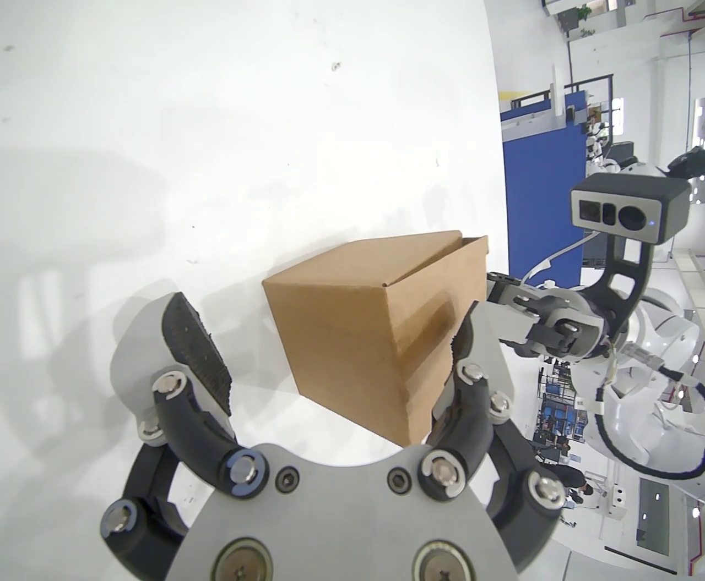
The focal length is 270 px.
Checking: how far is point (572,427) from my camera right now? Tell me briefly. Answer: I'd say 488.5 cm.
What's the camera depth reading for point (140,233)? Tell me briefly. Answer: I'd say 10.1 cm.
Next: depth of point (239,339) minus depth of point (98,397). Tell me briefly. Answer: Point (239,339) is 4.2 cm farther back.
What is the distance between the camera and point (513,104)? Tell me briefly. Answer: Estimated at 289.6 cm.
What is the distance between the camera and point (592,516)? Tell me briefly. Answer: The camera is 470.2 cm from point (592,516).
